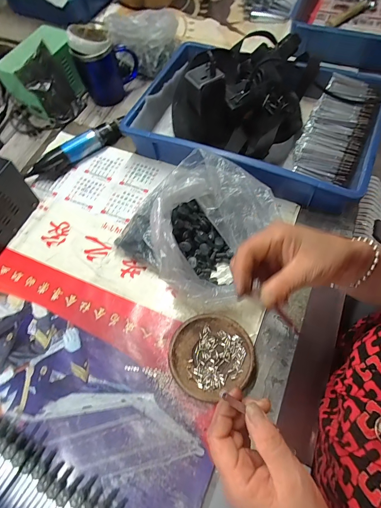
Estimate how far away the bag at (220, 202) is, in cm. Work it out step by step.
Edges: (243, 169), (163, 280)
Actual size across the line of sight ≈ 21.6 cm
Apparent size = sqrt((243 - 163)^2 + (280 - 169)^2) = 137 px
Focal length ≈ 290 px
Distance from the camera = focal length * actual size / apparent size = 290 * 21.6 / 137 = 45.7 cm
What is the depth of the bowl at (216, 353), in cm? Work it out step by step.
Edges: (211, 314), (211, 403)
Actual size across the line of sight ≈ 12.6 cm
Apparent size = 403 - 314 = 89 px
Distance from the camera = focal length * actual size / apparent size = 290 * 12.6 / 89 = 41.1 cm
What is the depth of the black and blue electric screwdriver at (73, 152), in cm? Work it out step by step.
Edges: (24, 177), (122, 118)
Actual size across the line of sight ≈ 23.3 cm
Apparent size = sqrt((122 - 24)^2 + (177 - 118)^2) = 114 px
Distance from the camera = focal length * actual size / apparent size = 290 * 23.3 / 114 = 59.3 cm
